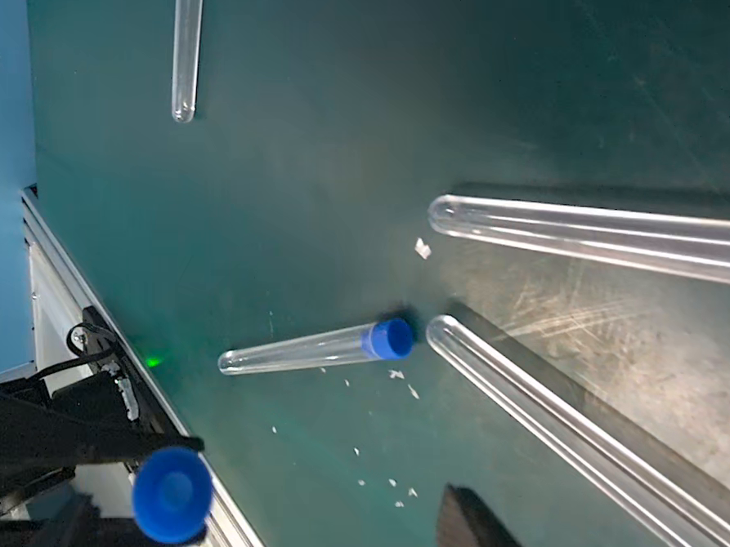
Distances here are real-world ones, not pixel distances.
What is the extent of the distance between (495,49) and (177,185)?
0.770 ft

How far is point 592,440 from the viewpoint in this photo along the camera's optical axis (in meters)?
0.207

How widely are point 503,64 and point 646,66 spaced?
0.135 feet

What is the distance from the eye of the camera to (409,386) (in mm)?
258

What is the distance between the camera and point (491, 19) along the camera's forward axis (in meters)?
0.187

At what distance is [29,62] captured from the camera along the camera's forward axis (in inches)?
20.74

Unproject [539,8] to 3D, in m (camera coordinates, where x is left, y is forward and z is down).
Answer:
(-0.052, 0.177, -0.077)

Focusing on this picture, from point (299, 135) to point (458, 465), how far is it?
0.504ft

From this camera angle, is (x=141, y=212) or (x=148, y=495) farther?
(x=141, y=212)

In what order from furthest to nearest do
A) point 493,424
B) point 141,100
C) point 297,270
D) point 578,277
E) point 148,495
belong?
point 141,100, point 297,270, point 493,424, point 578,277, point 148,495

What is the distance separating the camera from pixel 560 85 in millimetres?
180

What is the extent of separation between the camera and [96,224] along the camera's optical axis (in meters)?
0.470

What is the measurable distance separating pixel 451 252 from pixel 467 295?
0.054ft

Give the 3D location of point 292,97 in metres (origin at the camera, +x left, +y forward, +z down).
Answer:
(0.036, 0.258, -0.080)

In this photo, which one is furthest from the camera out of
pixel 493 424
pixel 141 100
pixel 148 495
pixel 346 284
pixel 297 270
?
pixel 141 100

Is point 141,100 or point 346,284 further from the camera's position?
point 141,100

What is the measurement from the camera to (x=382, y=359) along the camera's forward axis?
0.258 metres

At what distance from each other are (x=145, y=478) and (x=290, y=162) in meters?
0.185

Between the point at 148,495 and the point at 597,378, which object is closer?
the point at 148,495

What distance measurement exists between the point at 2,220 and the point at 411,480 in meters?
0.601

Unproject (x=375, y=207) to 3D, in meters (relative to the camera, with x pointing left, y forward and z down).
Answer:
(-0.003, 0.242, -0.028)

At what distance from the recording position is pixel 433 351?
0.798 feet

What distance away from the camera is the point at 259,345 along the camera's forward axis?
33.2 centimetres
